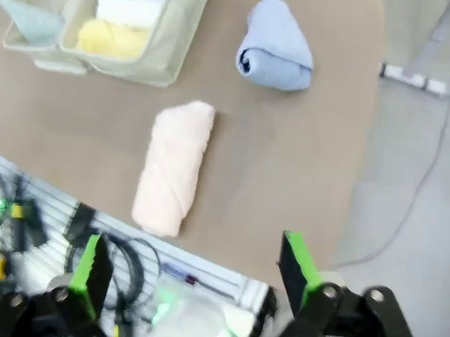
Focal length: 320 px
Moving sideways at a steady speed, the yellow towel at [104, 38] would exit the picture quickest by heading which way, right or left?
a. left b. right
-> a. left
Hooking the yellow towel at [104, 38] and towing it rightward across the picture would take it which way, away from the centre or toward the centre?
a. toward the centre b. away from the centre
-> a. toward the centre
